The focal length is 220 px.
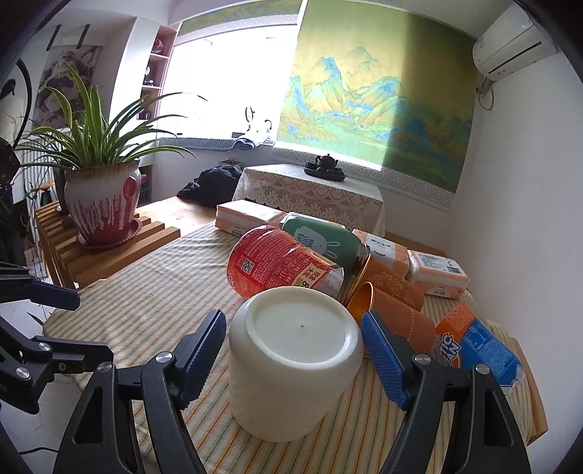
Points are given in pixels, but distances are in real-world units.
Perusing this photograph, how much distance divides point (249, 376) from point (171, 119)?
2.952 meters

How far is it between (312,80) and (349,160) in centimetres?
71.8

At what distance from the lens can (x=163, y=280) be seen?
248 mm

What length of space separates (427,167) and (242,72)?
91.14 inches

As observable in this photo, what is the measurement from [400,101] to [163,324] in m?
1.794

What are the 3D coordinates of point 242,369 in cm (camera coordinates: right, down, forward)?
(-2.3, 5.3, 9.1)

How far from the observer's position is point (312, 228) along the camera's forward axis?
0.293 metres

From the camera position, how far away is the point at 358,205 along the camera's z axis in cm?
97.3

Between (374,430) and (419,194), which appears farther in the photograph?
(419,194)

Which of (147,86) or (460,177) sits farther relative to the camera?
(147,86)

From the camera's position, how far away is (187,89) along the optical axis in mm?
2161

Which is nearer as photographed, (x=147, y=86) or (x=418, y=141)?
(x=418, y=141)

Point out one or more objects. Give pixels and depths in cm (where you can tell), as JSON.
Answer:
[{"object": "white cup", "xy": [291, 364], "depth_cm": 8.5}, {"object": "green flask", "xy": [324, 244], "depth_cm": 28.6}, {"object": "red bottle", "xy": [280, 263], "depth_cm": 19.8}, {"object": "orange-blue pack", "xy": [477, 346]}]

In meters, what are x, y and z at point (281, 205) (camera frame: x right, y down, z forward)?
(-0.058, -0.231, 1.100)

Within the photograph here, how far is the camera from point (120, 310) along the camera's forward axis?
185 millimetres

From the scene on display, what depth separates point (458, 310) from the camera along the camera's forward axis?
0.197 m

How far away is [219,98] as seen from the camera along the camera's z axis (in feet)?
7.292

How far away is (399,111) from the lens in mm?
1247
